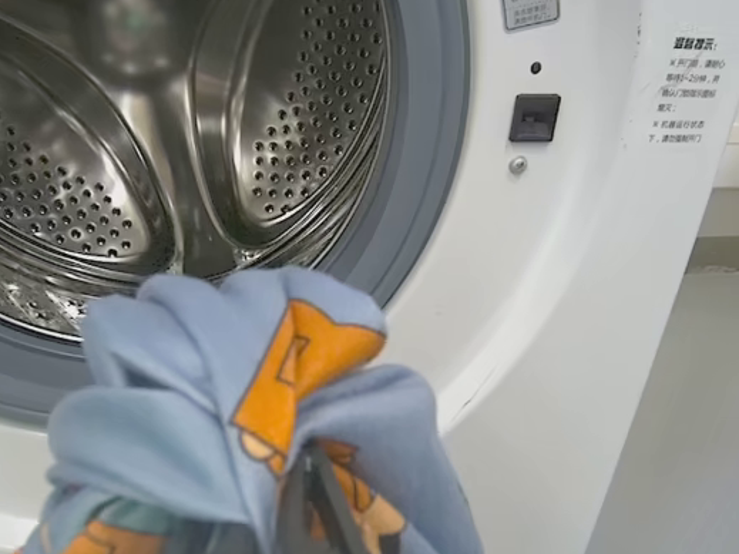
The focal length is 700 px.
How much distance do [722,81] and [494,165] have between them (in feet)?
0.341

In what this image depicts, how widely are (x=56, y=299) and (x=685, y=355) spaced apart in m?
0.885

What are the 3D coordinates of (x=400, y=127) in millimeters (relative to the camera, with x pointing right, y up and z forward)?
(14, 68, 333)

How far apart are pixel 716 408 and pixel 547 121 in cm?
71.4

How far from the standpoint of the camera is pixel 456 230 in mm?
357

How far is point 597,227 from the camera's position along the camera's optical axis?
1.160ft

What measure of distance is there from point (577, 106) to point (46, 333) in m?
0.313

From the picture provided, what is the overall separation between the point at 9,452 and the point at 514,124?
304 millimetres

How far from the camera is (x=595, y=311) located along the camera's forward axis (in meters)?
0.376

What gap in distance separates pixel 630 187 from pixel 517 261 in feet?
0.202

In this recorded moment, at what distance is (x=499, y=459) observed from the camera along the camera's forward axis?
41.0 cm

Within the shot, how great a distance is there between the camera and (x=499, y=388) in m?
0.382

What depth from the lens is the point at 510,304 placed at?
377 mm

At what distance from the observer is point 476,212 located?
35.6 cm

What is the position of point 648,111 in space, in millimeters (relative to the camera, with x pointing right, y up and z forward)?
(124, 73, 334)

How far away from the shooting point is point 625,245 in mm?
362

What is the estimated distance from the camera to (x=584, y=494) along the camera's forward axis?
444 mm

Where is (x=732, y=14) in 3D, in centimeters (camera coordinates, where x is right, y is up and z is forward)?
(15.3, 11.1, 32.1)
